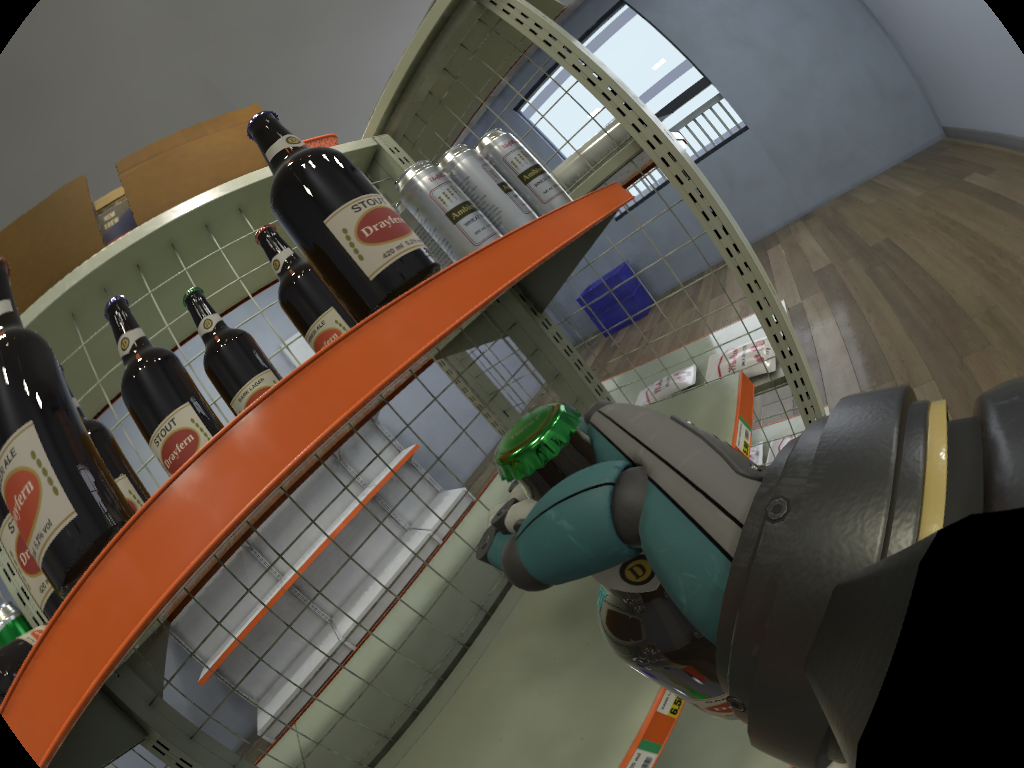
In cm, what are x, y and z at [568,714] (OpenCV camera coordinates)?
(5.2, 30.7, 24.0)

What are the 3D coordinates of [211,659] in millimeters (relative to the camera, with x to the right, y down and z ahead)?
(-1965, 1802, 1321)

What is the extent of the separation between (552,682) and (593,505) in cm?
35.1

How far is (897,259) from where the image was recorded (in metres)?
1.009

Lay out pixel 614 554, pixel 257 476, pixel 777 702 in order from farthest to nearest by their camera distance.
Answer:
pixel 257 476 > pixel 614 554 > pixel 777 702

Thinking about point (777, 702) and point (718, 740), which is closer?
point (777, 702)

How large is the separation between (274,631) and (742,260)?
3048 millimetres

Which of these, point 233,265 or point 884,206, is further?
point 884,206

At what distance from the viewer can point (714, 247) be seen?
9.808 feet

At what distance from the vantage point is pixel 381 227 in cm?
20.1

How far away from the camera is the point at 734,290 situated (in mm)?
2302

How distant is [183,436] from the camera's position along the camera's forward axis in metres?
0.197

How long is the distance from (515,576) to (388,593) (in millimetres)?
2449

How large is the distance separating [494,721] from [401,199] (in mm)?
612

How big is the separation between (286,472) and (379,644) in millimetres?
643

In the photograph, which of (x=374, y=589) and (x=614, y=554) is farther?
(x=374, y=589)

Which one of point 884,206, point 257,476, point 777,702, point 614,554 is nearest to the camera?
point 777,702

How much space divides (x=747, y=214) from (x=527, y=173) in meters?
3.292

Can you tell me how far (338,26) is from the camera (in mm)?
1154

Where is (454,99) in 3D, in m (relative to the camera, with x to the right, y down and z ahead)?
(-0.131, -0.650, 0.656)

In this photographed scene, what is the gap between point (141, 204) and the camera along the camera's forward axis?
288mm

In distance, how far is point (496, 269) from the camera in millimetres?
236

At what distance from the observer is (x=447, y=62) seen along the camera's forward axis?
0.510 meters
